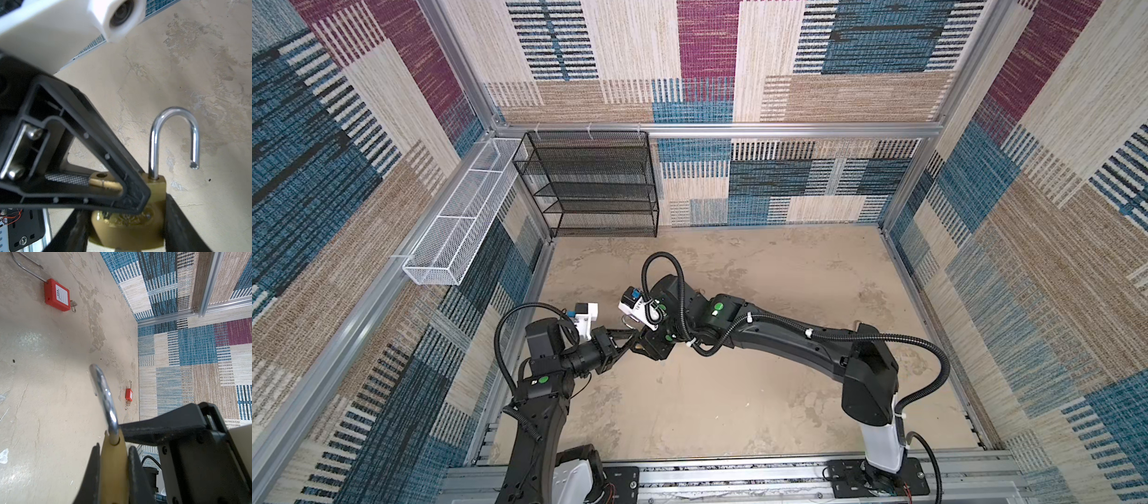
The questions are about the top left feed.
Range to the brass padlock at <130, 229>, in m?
I'd estimate 0.081 metres.
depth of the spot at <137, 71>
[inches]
The depth is 13.1 inches.
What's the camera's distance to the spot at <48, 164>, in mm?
85 millimetres, roughly.
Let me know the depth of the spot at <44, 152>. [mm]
The depth is 76 millimetres.
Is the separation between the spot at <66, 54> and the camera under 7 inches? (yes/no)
yes
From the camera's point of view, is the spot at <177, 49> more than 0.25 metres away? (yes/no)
yes
